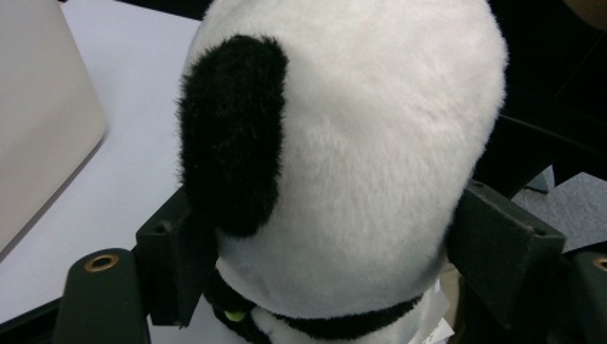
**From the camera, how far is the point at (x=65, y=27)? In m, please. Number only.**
0.218

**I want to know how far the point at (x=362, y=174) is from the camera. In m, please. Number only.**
0.078

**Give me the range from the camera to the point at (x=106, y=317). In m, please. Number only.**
0.050

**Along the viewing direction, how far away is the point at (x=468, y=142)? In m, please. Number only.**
0.086

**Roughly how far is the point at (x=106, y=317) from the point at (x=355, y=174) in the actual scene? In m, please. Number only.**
0.058

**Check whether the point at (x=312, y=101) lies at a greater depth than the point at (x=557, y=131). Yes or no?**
No

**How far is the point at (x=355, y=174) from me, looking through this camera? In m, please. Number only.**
0.078

